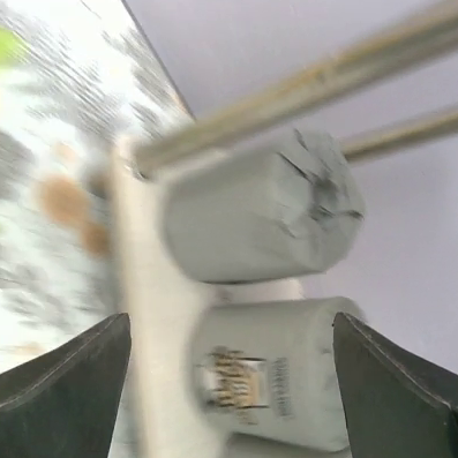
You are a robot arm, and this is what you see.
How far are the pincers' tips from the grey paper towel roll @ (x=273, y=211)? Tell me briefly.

About 14.3 centimetres straight-line.

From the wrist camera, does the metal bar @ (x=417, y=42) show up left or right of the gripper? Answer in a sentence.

That's right.

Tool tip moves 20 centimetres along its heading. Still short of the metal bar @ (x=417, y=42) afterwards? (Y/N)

N.

